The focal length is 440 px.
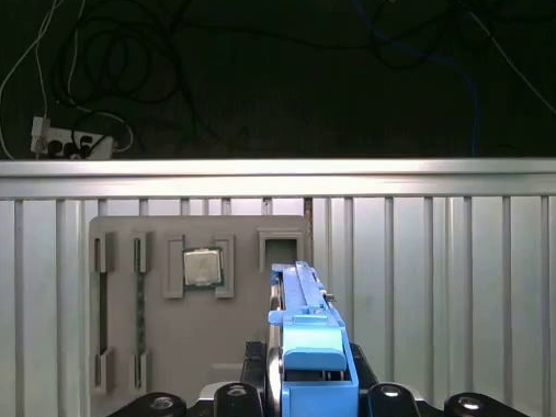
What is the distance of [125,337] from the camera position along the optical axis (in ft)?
1.348

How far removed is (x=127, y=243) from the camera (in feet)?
1.332

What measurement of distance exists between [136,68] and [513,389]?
3.880 ft

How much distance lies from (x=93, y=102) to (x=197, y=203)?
98.1cm

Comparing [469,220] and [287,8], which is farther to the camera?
[287,8]

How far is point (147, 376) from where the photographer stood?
1.300 feet

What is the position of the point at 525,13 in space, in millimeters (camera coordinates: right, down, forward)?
(742, -583, 1265)

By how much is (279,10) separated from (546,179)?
3.314 feet

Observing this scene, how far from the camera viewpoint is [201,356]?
41.6cm

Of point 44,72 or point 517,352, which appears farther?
point 44,72

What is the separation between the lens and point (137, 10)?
48.49 inches

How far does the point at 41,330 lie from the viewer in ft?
1.374

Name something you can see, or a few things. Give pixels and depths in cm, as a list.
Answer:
- grey fixture plate (163, 307): 41.2 cm
- disk (303, 319): 14.5 cm
- ribbed metal table (477, 286): 43.3 cm
- processor chip (203, 266): 40.2 cm

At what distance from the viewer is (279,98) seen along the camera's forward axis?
4.095ft

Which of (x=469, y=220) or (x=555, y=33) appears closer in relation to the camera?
(x=469, y=220)

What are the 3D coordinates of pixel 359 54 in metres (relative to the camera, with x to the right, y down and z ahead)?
(0.237, -0.452, 1.252)

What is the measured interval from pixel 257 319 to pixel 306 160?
160mm

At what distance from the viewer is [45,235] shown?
0.416 metres
